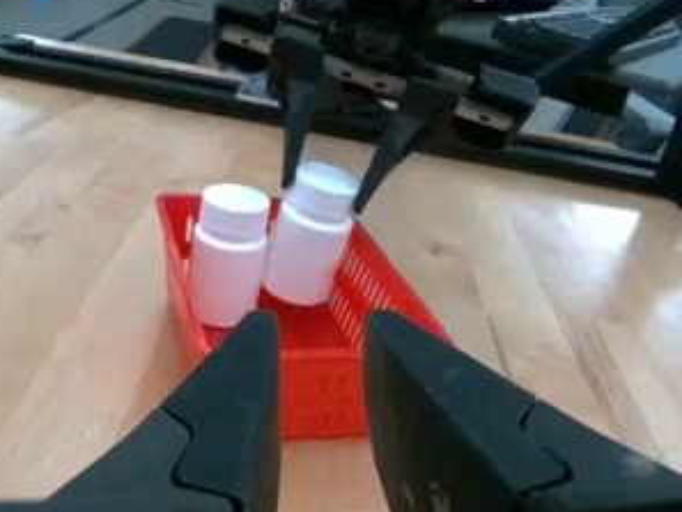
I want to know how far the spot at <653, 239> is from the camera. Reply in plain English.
In this image, the depth of the spot at <653, 239> is roughly 66.2 centimetres.
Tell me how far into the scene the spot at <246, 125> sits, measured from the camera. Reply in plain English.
From the lens, the spot at <246, 125> is about 71.1 centimetres away.
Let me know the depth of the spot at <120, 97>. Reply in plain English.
Along the camera's viewing axis, the spot at <120, 97> is 71.2 centimetres out.
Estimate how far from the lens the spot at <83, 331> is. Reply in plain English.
The spot at <83, 331> is at a depth of 37.0 centimetres.
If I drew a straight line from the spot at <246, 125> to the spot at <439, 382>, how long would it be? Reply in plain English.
The Euclidean distance from the spot at <246, 125> to the spot at <439, 382> measures 65.1 centimetres.
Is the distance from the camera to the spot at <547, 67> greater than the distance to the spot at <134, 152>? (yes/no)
yes
